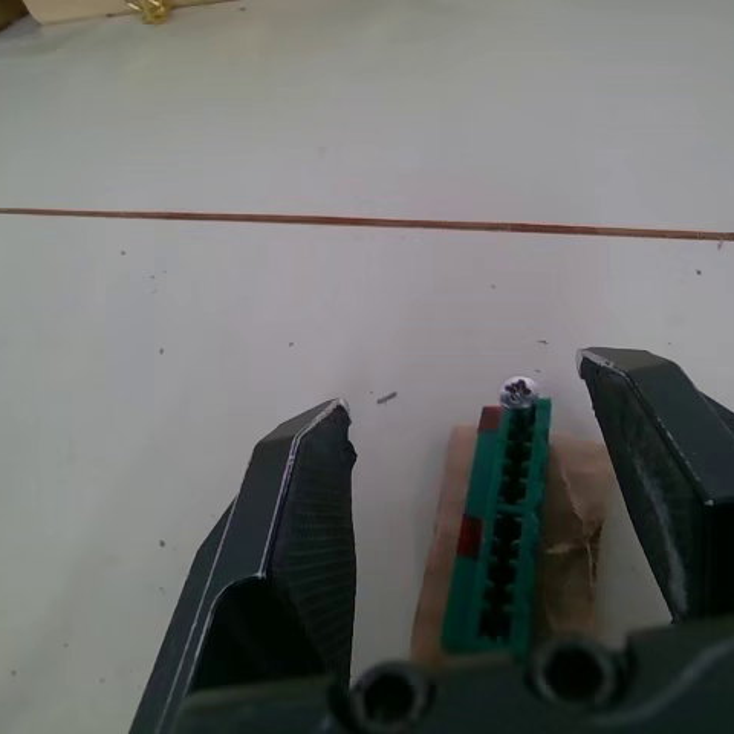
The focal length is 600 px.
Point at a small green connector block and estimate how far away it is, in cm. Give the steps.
Location: (509, 526)
Edges: (463, 517), (542, 524)
Span in the image = sqrt((542 - 463)**2 + (524 - 517)**2) = 79 px
True span ~ 1.3 cm
Distance from the camera = focal length * true span / span in the image = 600 * 1.3 / 79 = 9.9 cm
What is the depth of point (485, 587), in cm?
9.3
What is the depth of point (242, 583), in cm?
6.3
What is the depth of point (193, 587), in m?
0.067
